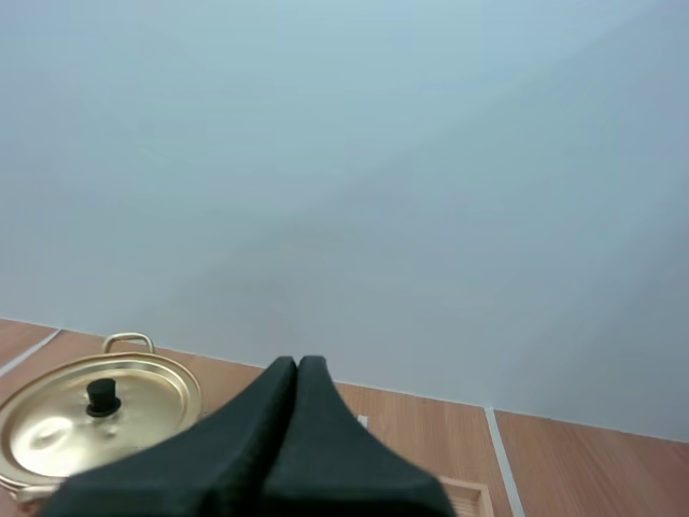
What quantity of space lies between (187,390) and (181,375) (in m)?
0.025

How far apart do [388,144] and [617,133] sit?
23.4cm

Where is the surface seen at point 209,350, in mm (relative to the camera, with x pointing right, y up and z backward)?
(-193, -123, -584)

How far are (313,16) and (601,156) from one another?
13.02 inches

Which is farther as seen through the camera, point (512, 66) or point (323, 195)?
point (323, 195)

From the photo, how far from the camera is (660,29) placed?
1.273ft

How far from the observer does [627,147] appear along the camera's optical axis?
0.427 m

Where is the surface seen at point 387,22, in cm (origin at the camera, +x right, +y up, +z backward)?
(4.0, 24.1, -41.4)

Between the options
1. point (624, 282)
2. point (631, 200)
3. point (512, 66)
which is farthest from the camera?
point (624, 282)

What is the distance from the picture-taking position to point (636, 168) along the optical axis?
0.433m

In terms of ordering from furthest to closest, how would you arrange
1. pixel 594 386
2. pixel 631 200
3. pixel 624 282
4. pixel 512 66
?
pixel 594 386, pixel 624 282, pixel 631 200, pixel 512 66

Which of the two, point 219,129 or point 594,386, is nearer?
point 219,129

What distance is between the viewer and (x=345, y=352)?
1.825 ft

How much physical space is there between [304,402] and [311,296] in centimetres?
44.9

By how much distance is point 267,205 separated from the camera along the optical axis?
19.67 inches

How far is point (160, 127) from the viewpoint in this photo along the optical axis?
483 mm

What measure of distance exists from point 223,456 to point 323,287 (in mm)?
466

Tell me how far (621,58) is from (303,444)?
48.5 centimetres

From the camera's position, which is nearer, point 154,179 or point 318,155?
point 318,155

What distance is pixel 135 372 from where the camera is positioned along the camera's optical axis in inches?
17.05

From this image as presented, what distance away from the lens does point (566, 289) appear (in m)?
0.488

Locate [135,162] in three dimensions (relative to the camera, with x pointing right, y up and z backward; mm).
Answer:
(-257, 122, -502)

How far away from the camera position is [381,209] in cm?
48.3
